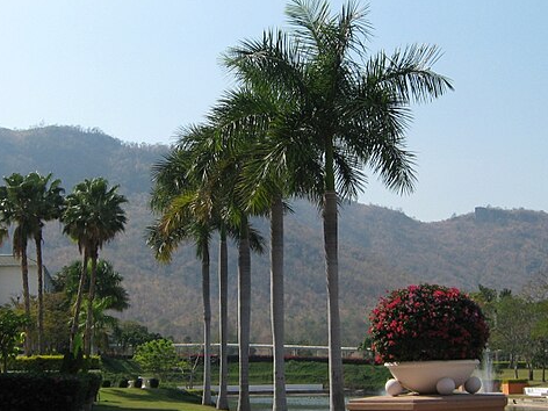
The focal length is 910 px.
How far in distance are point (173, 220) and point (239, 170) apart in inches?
208

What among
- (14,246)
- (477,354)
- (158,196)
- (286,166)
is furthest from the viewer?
(14,246)

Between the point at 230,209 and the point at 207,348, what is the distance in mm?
17291

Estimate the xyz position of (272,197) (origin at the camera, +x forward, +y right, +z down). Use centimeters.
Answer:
(2464, -5, -20)

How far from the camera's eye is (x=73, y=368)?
29.5 metres

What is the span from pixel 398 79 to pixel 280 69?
287 cm

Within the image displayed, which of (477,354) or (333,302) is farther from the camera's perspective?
(333,302)

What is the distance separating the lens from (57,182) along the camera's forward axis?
211 ft

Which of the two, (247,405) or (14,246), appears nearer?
(247,405)

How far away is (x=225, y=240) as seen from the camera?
3804cm

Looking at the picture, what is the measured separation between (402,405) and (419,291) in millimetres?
1829

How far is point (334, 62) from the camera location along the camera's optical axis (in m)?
22.3

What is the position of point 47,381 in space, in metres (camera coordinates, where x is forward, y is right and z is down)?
(16.73, -4.22, 3.27)

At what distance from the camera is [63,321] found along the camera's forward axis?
75.3 metres

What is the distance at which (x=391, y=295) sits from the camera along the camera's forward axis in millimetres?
14376

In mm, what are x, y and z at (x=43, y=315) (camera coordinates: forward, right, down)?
(70907, -18155, 8653)

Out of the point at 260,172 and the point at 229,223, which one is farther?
the point at 229,223

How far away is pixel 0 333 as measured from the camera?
5721 centimetres

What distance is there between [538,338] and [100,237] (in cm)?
3999

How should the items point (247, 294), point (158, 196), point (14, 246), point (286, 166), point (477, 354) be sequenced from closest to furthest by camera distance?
1. point (477, 354)
2. point (286, 166)
3. point (247, 294)
4. point (158, 196)
5. point (14, 246)

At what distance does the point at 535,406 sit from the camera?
54.4m

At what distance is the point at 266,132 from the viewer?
72.9ft

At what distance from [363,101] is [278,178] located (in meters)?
2.83
